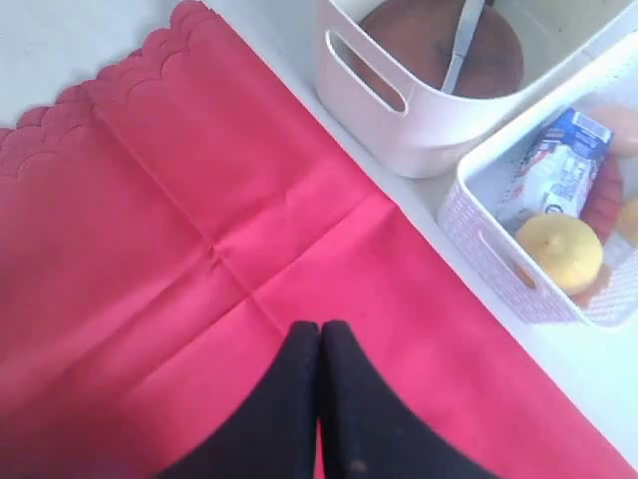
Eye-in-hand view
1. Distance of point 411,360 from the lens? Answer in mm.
376 mm
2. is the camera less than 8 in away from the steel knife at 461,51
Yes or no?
no
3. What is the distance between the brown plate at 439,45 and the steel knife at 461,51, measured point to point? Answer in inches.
0.8 in
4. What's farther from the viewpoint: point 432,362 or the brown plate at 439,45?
the brown plate at 439,45
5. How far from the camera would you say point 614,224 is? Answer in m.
0.399 m
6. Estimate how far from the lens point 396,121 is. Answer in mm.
353 mm
